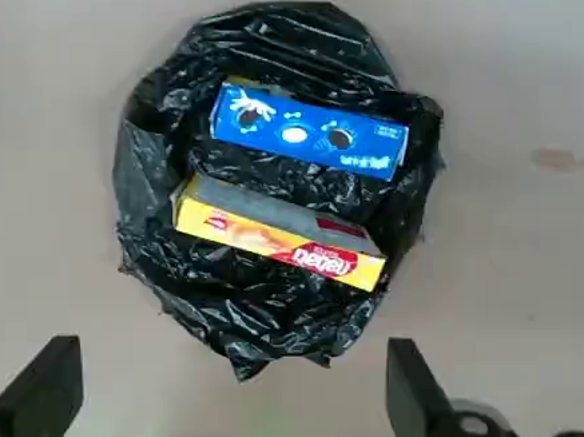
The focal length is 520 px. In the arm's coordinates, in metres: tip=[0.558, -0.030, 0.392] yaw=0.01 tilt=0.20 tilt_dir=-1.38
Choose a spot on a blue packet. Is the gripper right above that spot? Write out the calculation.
Blue packet: pixel (254, 118)
Where the gripper would land: (248, 119)
Gap right in the picture: about 0.006 m
Gap up in the picture: about 0.001 m
Picture right, in the arm's axes = (cos(yaw), sin(yaw)) = (cos(0.01), sin(0.01)) = (1.000, 0.010)
Picture up, in the arm's axes = (-sin(yaw), cos(yaw)) = (-0.010, 1.000)
Move = gap right * picture right + gap up * picture up = 0.006 * (1.000, 0.010) + 0.001 * (-0.010, 1.000) = (0.006, 0.001) m
New position = tip + move = (0.558, -0.030) + (0.006, 0.001) = (0.564, -0.029) m
Distance to move = sqrt(0.006^2 + 0.001^2) = 0.006 m
Lined up (within 0.02 m)? 0.006 < 0.02, so yes
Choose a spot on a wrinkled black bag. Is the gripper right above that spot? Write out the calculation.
Wrinkled black bag: pixel (259, 310)
Where the gripper would land: (248, 119)
Gap right in the picture: about 0.009 m
Gap up in the picture: about -0.219 m
Picture right, in the arm's axes = (cos(yaw), sin(yaw)) = (cos(0.01), sin(0.01)) = (1.000, 0.010)
Picture up, in the arm's axes = (-sin(yaw), cos(yaw)) = (-0.010, 1.000)
Move = gap right * picture right + gap up * picture up = 0.009 * (1.000, 0.010) + (-0.219) * (-0.010, 1.000) = (0.011, -0.219) m
New position = tip + move = (0.558, -0.030) + (0.011, -0.219) = (0.569, -0.249) m
Distance to move = sqrt(0.011^2 + (-0.219)^2) = 0.219 m
Lined up (within 0.02 m)? 0.219 >= 0.02, so no
